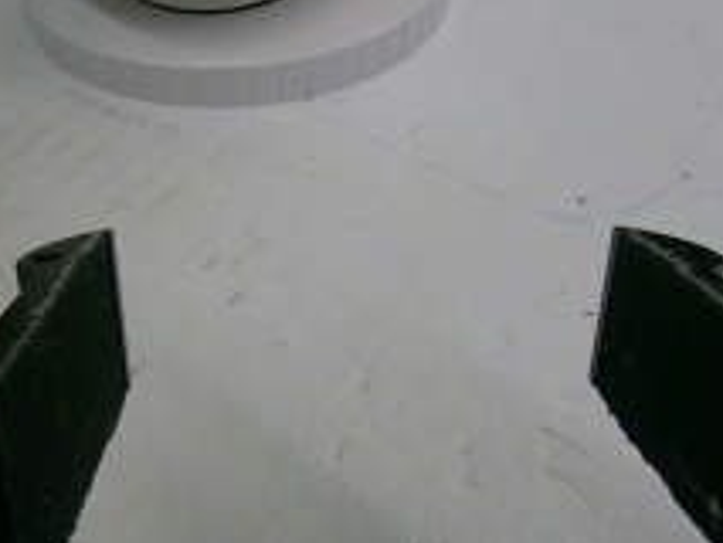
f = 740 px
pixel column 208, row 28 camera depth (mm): 254
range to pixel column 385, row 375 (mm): 177
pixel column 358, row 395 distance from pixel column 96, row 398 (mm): 86
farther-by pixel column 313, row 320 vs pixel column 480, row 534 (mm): 35
